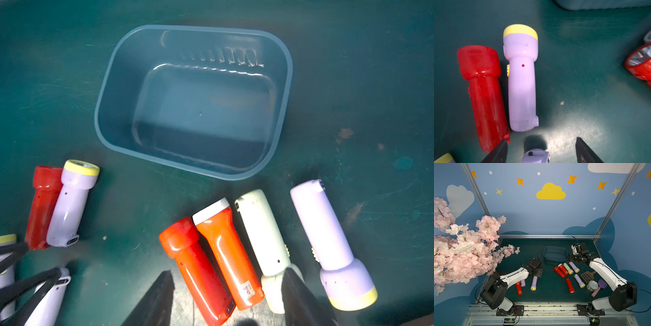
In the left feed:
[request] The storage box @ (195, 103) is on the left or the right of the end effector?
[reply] left
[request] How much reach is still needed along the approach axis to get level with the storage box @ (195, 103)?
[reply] 264 mm
